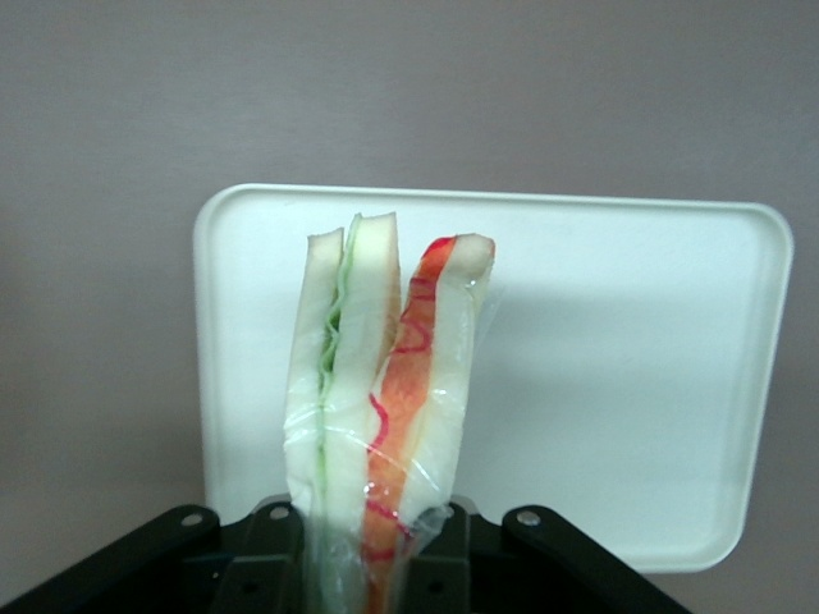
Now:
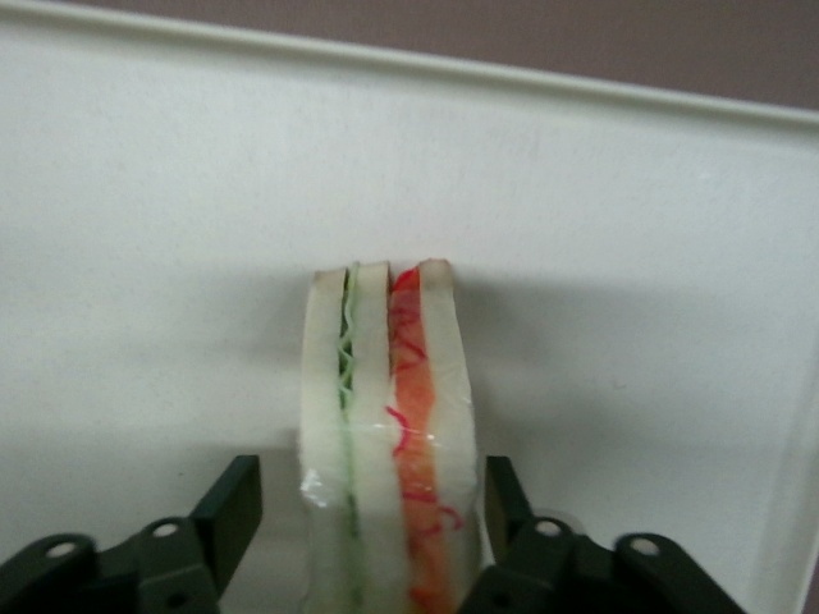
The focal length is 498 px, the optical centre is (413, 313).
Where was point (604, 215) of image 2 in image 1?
[616, 260]
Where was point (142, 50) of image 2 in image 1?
[371, 196]
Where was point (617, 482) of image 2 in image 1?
[634, 412]
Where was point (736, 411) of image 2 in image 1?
[702, 366]
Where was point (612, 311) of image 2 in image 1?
[624, 313]
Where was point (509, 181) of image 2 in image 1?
[562, 246]
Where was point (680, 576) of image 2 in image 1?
on the gripper
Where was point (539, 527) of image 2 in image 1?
on the gripper
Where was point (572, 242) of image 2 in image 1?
[599, 276]
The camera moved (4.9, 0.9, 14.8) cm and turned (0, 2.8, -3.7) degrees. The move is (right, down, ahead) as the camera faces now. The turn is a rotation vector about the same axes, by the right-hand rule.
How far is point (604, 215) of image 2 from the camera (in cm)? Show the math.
In image 1: (616, 260)
Lens distortion: small
Corrected for the turn = (616, 260) rotated by (0, -2.8, 3.7) degrees = (591, 273)
Shift in y = 273 - 215 = 58 px
Pixels from centre = 273 - 313 = -40 px
Depth = (focal length * move down - pixels from centre * move ahead) / shift = (498 * 0.9 - (-40) * 14.8) / 58 = (448.2 - (-592)) / 58 = 1040.2 / 58 = 17.9 cm
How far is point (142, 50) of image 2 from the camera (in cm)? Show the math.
In image 1: (371, 196)
Lens distortion: small
Corrected for the turn = (371, 196) rotated by (0, -2.8, 3.7) degrees = (354, 192)
Shift in x = 354 - 142 = 212 px
Pixels from centre = 354 - 413 = -59 px
Depth = (focal length * move right - pixels from centre * move ahead) / shift = (498 * 4.9 - (-59) * 14.8) / 212 = (2440.2 - (-873.2)) / 212 = 3313.4 / 212 = 15.6 cm
